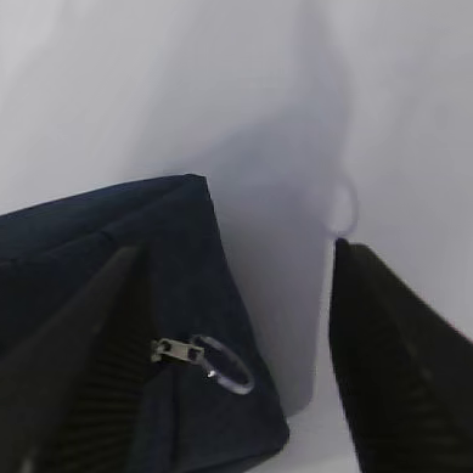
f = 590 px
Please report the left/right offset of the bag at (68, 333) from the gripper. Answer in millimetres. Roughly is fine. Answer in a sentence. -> Measured left/right from the fingertips, the bag at (68, 333) sits 24 millimetres to the left.
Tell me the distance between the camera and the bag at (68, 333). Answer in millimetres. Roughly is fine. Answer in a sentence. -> The photo places the bag at (68, 333) at a depth of 84 millimetres.
